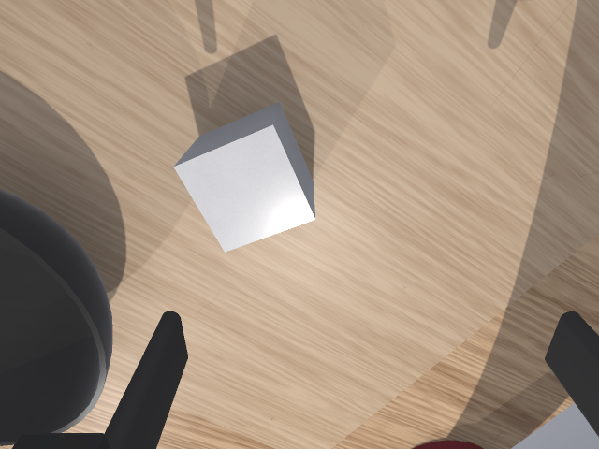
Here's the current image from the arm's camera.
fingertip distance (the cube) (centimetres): 8.4
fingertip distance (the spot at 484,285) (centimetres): 16.7
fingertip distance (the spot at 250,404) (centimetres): 22.8
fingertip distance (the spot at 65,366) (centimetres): 22.1
